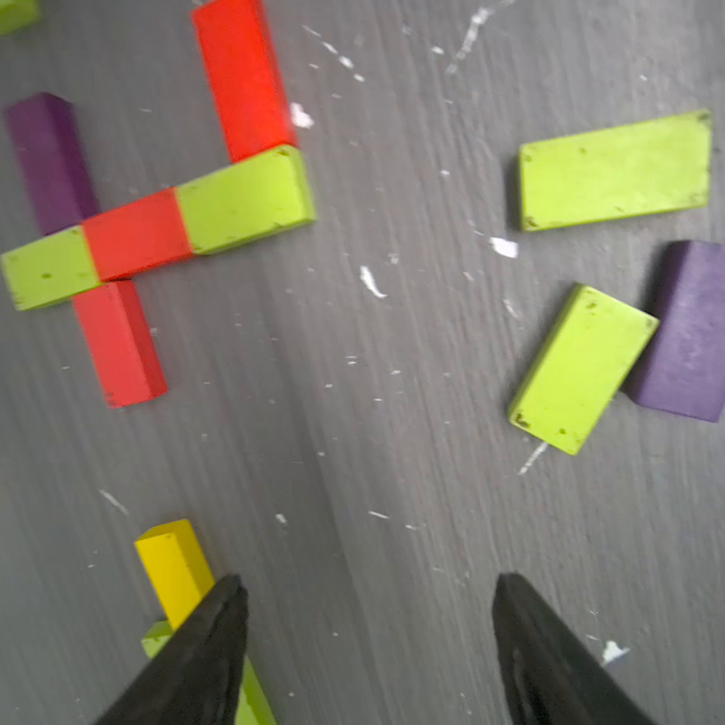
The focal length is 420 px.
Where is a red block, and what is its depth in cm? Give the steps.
Pixel: (233, 27)
Edge pixels: (211, 84), (277, 67)
Span in pixels = √((277 − 211)² + (84 − 67)²) = 68 px
True span ≈ 3.0 cm
Distance = focal length × true span ÷ span in pixels = 420 × 3.0 ÷ 68 = 18.5 cm
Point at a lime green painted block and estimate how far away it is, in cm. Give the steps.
Pixel: (246, 202)
Edge pixels: (183, 220), (308, 180)
Span in pixels = √((308 − 183)² + (220 − 180)²) = 131 px
True span ≈ 6.2 cm
Distance = focal length × true span ÷ span in pixels = 420 × 6.2 ÷ 131 = 19.9 cm
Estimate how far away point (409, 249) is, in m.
0.19
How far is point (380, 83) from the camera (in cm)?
17.9
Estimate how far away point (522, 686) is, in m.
0.08
